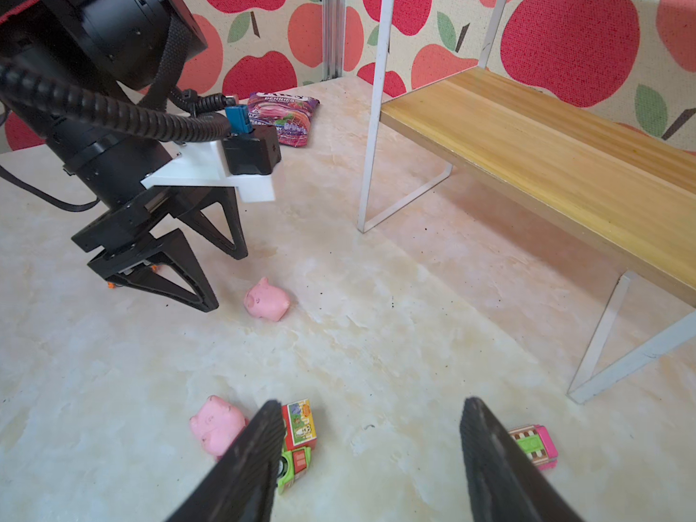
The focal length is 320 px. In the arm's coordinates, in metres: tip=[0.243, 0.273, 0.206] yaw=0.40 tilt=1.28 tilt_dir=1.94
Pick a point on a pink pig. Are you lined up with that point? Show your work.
Pink pig: at (267, 300)
Going straight down, the gripper lands at: (341, 518)
Gap right in the image ≈ -0.085 m
Gap up in the image ≈ 0.159 m
Image right, in the arm's axes = (cos(yaw), sin(yaw)) = (cos(0.40), sin(0.40)) = (0.921, 0.389)
Image up, in the arm's axes = (-sin(yaw), cos(yaw)) = (-0.389, 0.921)
Move = gap right × image right + gap up × image up = -0.085 × (0.921, 0.389) + 0.159 × (-0.389, 0.921) = (-0.140, 0.113) m
Goal = tip + move = (0.243, 0.273) + (-0.140, 0.113) = (0.103, 0.386) m
Length of the move = √((-0.140)² + 0.113²) = 0.180 m
Lined up (within 0.02 m)? 0.180 ≥ 0.02, so no
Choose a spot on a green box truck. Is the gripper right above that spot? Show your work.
Green box truck: at (299, 430)
Going straight down, the gripper lands at: (341, 518)
Gap right in the image ≈ -0.035 m
Gap up in the image ≈ 0.045 m
Image right, in the arm's axes = (cos(yaw), sin(yaw)) = (cos(0.40), sin(0.40)) = (0.921, 0.389)
Image up, in the arm's axes = (-sin(yaw), cos(yaw)) = (-0.389, 0.921)
Move = gap right × image right + gap up × image up = -0.035 × (0.921, 0.389) + 0.045 × (-0.389, 0.921) = (-0.050, 0.028) m
Goal = tip + move = (0.243, 0.273) + (-0.050, 0.028) = (0.193, 0.301) m
Length of the move = √((-0.050)² + 0.028²) = 0.057 m
Lined up (within 0.02 m)? 0.057 ≥ 0.02, so no
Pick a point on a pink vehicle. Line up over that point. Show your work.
Pink vehicle: at (534, 445)
Going straight down, the gripper lands at: (341, 518)
Gap right in the image ≈ 0.144 m
Gap up in the image ≈ 0.037 m
Image right, in the arm's axes = (cos(yaw), sin(yaw)) = (cos(0.40), sin(0.40)) = (0.921, 0.389)
Image up, in the arm's axes = (-sin(yaw), cos(yaw)) = (-0.389, 0.921)
Move = gap right × image right + gap up × image up = 0.144 × (0.921, 0.389) + 0.037 × (-0.389, 0.921) = (0.118, 0.090) m
Goal = tip + move = (0.243, 0.273) + (0.118, 0.090) = (0.361, 0.363) m
Length of the move = √(0.118² + 0.090²) = 0.148 m
Lined up to begin with (within 0.02 m)? 0.148 ≥ 0.02, so no
